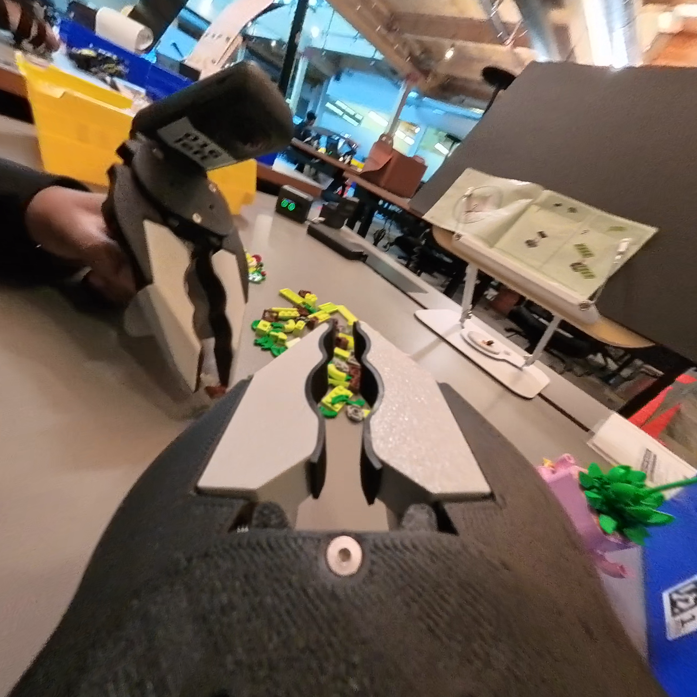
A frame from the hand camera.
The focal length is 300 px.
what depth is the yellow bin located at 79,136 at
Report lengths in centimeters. 38.1
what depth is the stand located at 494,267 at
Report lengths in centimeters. 41.4
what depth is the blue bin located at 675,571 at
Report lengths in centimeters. 21.4
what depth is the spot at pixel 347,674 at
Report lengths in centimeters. 3.8
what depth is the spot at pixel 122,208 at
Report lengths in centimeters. 16.2
